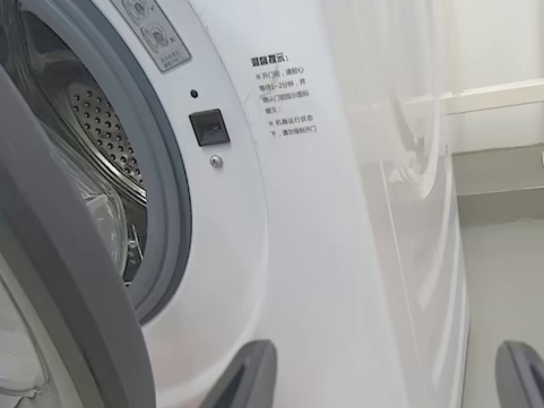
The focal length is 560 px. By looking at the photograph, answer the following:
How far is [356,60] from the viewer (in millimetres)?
346

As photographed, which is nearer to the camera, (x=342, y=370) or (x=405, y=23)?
(x=342, y=370)

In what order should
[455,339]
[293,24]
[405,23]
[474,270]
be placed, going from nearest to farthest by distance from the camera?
[293,24], [405,23], [455,339], [474,270]

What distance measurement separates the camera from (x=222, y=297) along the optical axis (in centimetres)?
43.9

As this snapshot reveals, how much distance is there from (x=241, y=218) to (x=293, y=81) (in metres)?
0.114

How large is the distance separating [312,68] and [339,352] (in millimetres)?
204

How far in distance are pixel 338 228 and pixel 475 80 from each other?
2.917 feet

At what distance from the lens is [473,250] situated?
1.026 metres

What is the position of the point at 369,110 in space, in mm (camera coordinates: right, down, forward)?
(63, -61, 363)

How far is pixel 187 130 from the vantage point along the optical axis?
38.4cm

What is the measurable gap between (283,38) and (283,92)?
1.14 inches

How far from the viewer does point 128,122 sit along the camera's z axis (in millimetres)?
392

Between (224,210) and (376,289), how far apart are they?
12.1 centimetres

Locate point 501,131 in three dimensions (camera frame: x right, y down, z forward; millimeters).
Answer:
(488, -158, 1147)

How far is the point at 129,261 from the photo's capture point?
0.462m

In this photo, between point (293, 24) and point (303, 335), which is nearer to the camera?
point (293, 24)

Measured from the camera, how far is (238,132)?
14.53 inches

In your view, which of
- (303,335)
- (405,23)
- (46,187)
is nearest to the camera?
(46,187)

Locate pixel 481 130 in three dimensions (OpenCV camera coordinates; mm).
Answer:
(448, -161, 1163)

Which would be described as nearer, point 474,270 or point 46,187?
point 46,187

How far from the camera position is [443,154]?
65.1 centimetres

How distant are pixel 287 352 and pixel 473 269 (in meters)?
0.657

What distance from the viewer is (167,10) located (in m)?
0.350
